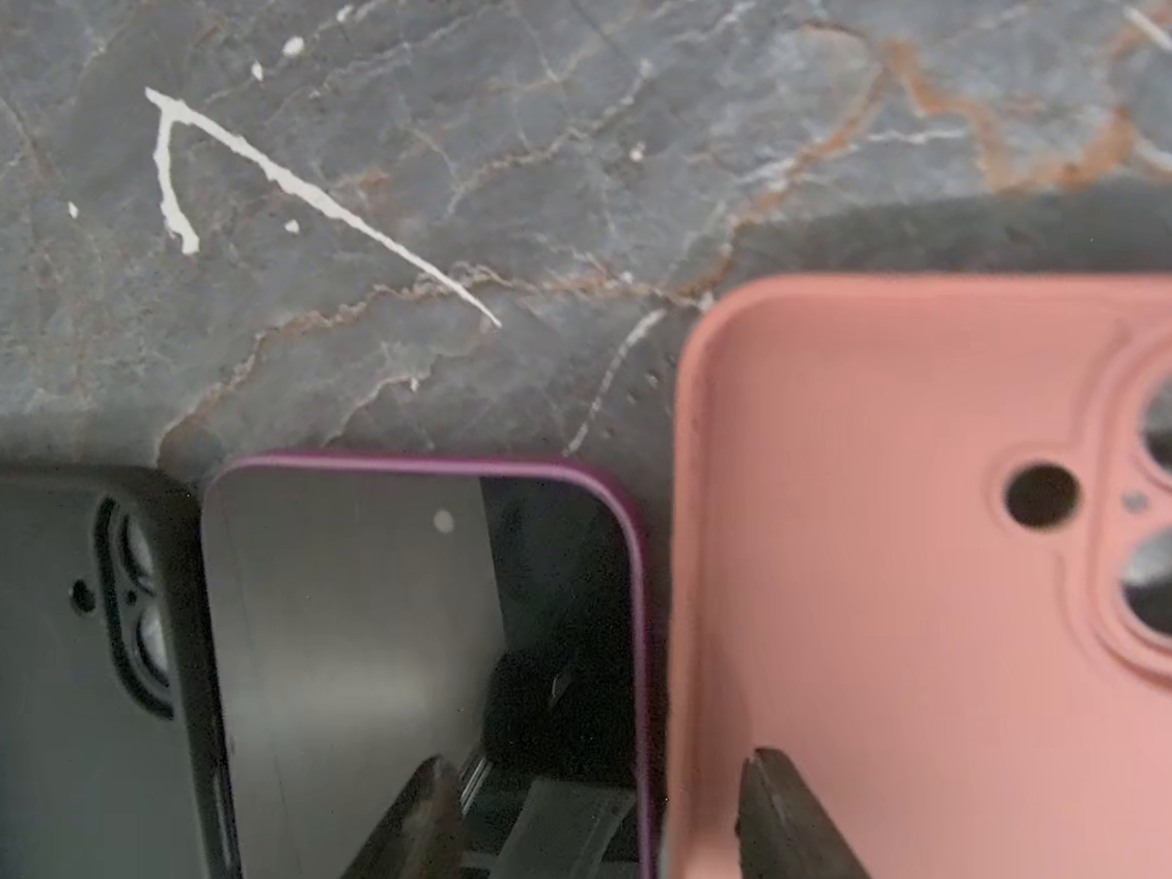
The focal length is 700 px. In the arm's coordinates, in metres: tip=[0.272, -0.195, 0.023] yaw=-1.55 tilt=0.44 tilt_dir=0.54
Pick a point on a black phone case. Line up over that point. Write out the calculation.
Black phone case: pixel (73, 767)
Spot straight below the gripper: (611, 776)
Gap right in the picture ≈ -0.107 m
Gap up in the picture ≈ -0.016 m
Picture right, in the arm's axes = (cos(yaw), sin(yaw)) = (cos(-1.55), sin(-1.55)) = (0.021, -1.000)
Picture up, in the arm's axes = (-sin(yaw), cos(yaw)) = (1.000, 0.021)
Move = gap right × picture right + gap up × picture up = -0.107 × (0.021, -1.000) + (-0.016) × (1.000, 0.021) = (-0.018, 0.107) m
Target = tip + move = (0.272, -0.195) + (-0.018, 0.107) = (0.254, -0.088) m
Length of the move = √((-0.018)² + 0.107²) = 0.109 m
Already lined up (within 0.02 m)? 0.109 ≥ 0.02, so no
